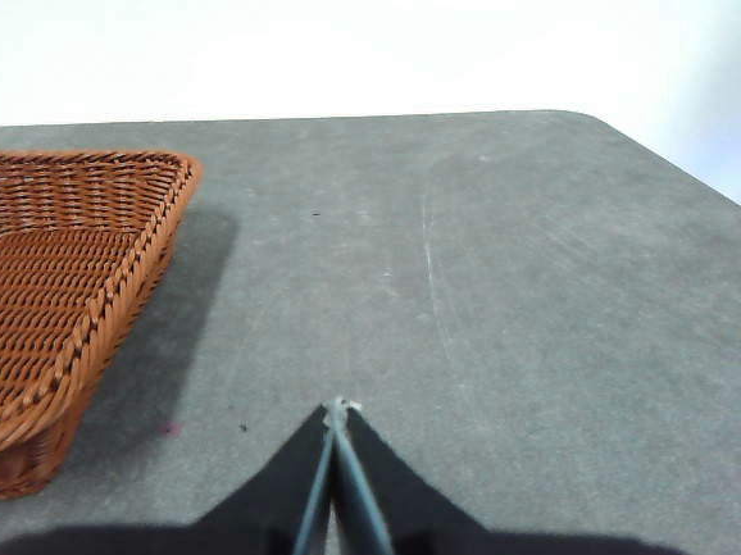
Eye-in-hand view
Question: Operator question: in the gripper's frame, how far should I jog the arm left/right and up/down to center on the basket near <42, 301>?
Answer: Left by 0.183 meters / down by 0.055 meters

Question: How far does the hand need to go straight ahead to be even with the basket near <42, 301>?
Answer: Around 0.219 meters

